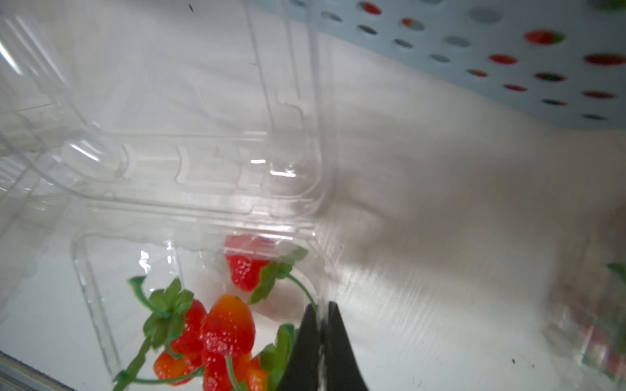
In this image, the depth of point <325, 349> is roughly 0.077 metres.
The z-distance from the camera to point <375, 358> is 0.137 metres.
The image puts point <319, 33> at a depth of 0.109 metres.
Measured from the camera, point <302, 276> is 0.130 metres away.
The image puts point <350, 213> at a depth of 0.124 metres.
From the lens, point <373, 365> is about 0.138 metres away.
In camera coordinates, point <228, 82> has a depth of 0.119 metres.
